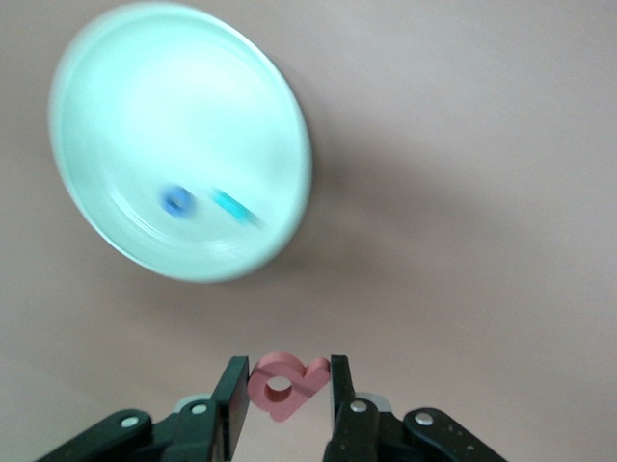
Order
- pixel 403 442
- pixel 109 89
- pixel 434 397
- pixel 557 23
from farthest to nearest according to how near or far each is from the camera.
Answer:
pixel 434 397 → pixel 109 89 → pixel 557 23 → pixel 403 442

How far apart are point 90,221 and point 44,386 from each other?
0.809ft

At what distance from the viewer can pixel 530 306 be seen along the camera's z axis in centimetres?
29.6

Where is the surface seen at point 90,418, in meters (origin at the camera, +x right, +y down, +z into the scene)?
(-0.253, 0.210, 0.423)

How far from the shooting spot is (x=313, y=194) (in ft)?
0.96

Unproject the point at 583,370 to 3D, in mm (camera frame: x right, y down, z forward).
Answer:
(226, 112, 307)

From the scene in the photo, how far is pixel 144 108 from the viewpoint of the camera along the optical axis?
0.941ft

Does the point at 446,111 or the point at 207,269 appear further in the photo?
the point at 207,269

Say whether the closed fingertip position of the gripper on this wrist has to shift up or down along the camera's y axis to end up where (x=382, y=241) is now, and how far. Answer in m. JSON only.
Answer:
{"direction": "up", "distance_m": 0.058}

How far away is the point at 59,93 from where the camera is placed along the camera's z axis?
0.27m

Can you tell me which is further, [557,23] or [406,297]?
[406,297]

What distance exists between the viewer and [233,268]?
0.30 metres

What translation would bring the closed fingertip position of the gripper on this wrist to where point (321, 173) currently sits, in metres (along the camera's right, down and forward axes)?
(0.018, -0.109, 0.123)

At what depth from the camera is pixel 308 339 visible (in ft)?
1.11

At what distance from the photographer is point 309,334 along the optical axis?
338 mm

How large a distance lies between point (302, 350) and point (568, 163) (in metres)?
0.26

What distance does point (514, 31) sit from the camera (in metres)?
0.23

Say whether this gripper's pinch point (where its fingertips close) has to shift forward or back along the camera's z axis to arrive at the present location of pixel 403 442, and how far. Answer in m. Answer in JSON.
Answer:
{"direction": "back", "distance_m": 0.058}

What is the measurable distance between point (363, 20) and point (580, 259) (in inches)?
9.20

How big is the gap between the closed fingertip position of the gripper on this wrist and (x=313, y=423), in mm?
245

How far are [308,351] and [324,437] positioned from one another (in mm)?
104

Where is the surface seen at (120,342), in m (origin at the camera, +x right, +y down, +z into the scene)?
(-0.195, 0.109, 0.378)

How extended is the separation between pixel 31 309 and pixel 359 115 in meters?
0.38

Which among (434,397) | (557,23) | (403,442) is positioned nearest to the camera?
(403,442)

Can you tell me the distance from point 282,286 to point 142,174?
0.15 m

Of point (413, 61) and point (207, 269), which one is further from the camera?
point (207, 269)

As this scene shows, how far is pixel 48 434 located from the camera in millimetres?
442
